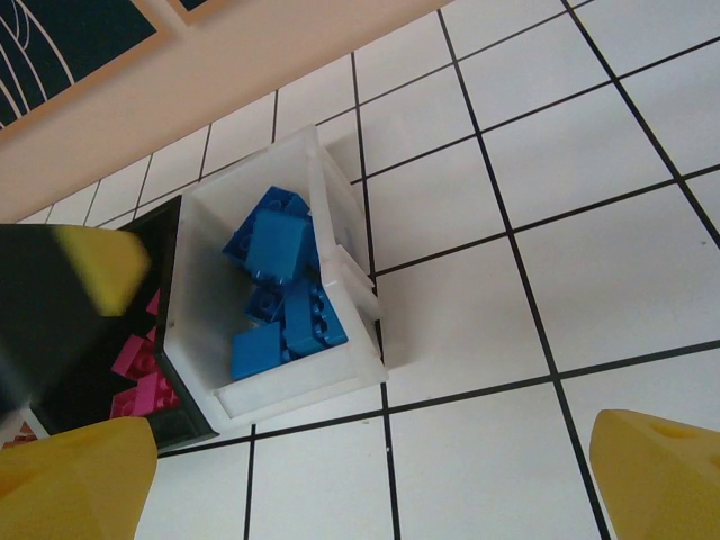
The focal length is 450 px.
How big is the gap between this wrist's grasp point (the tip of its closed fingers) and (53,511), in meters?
0.055

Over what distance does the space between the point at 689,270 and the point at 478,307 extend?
0.112m

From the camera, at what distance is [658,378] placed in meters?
0.217

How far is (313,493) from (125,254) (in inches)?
7.09

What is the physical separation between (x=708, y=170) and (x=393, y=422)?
236 millimetres

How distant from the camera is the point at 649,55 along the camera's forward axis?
1.027ft

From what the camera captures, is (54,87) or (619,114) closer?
(619,114)

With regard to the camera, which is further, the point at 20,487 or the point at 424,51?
the point at 424,51

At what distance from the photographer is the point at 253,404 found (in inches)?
10.68

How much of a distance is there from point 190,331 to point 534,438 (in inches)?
8.24

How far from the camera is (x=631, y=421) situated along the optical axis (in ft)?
0.266

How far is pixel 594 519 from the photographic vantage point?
201 millimetres

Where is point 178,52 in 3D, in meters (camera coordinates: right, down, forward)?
(-0.202, -0.248, 0.491)

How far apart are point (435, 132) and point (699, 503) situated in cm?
34.3

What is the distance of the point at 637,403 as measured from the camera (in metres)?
0.216

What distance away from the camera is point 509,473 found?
8.90 inches

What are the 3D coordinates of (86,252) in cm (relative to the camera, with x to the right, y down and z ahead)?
(-9.3, -0.8, 15.0)

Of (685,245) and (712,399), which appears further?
(685,245)

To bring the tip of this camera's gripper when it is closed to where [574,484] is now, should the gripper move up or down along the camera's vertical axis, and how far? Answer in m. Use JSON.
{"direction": "down", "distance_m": 0.066}

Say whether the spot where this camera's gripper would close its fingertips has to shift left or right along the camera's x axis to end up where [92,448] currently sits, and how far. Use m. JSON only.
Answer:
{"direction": "left", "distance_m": 0.048}

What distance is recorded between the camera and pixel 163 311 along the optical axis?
287 millimetres

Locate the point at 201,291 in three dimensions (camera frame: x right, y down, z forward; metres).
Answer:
(-0.108, 0.012, 0.305)

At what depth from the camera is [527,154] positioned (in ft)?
1.044

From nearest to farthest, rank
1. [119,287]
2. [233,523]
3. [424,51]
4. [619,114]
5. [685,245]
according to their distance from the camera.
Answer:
[119,287]
[685,245]
[233,523]
[619,114]
[424,51]

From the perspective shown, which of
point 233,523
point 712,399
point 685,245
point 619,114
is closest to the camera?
point 712,399

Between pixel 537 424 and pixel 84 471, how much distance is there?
21.6cm

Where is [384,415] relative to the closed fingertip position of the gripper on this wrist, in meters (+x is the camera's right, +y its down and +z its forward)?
(0.013, 0.052, 0.178)
